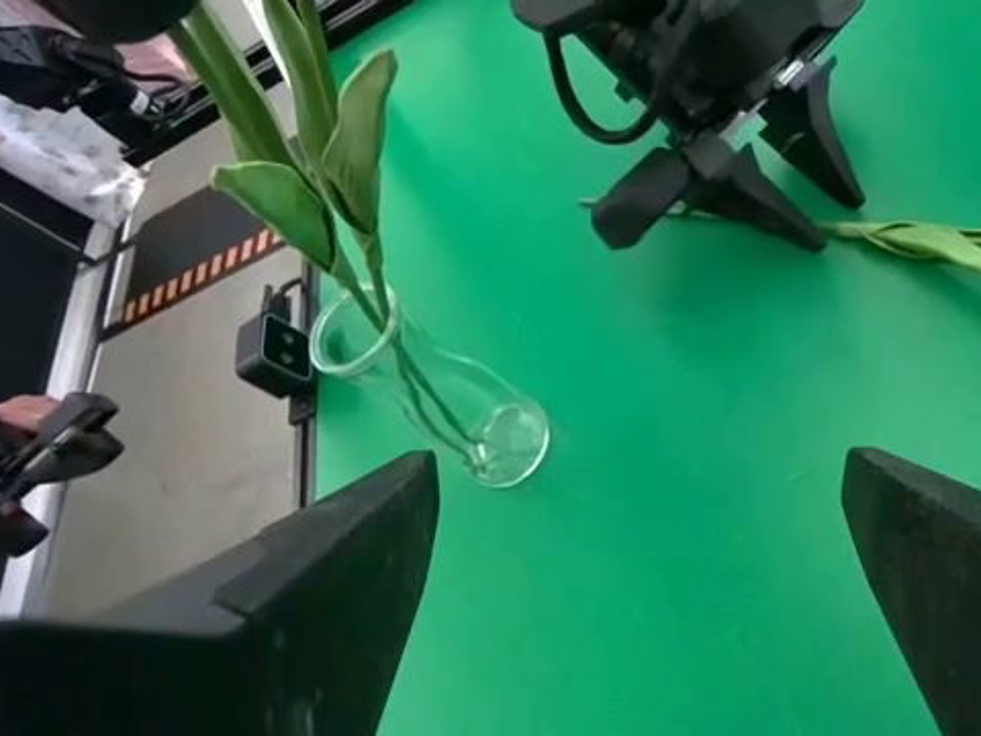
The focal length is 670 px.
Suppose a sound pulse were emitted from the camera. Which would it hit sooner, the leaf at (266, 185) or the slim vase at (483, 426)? the leaf
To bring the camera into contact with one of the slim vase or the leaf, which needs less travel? the leaf
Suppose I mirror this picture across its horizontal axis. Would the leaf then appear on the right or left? left
